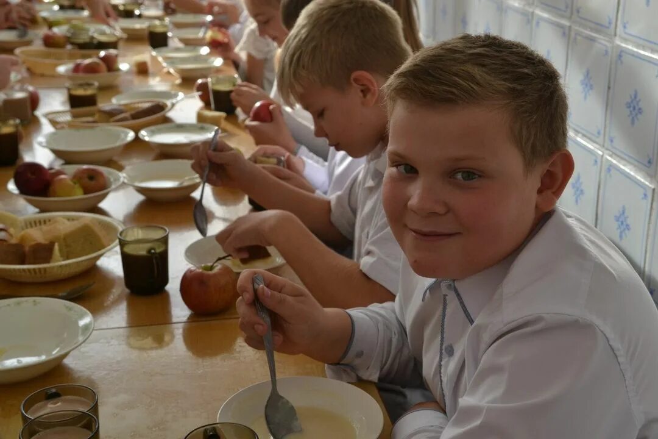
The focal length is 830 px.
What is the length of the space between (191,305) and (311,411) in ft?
1.19

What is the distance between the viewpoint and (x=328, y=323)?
124 cm

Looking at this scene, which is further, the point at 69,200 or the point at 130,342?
the point at 69,200

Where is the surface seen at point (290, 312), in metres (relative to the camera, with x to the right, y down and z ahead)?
(-0.06, 0.13, 1.20)

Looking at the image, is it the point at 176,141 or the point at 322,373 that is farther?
the point at 176,141

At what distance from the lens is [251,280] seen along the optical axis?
3.89 feet

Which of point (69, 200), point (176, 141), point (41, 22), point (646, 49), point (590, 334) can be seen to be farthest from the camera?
point (41, 22)

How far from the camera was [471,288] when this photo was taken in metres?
1.07

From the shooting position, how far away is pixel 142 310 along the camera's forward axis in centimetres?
143

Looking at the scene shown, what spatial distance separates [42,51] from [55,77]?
266 mm

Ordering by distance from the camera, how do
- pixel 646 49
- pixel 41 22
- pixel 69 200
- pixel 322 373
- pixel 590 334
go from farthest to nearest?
1. pixel 41 22
2. pixel 69 200
3. pixel 646 49
4. pixel 322 373
5. pixel 590 334

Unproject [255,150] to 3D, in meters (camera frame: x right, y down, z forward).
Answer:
(-0.20, -0.19, 2.28)

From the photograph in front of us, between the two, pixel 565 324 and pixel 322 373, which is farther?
pixel 322 373

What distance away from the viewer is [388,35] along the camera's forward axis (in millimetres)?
1658

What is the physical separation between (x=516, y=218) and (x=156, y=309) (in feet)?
2.34

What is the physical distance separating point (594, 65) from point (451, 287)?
81 cm

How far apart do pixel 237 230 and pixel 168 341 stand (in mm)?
315

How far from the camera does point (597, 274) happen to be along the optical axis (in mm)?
930

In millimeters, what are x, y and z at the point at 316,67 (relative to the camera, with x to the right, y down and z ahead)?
(-24, -297, 1628)

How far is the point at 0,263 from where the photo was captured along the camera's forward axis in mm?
1509

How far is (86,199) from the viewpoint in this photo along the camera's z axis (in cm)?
182

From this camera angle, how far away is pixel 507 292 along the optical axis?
0.95 metres

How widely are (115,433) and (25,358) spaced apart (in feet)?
0.86
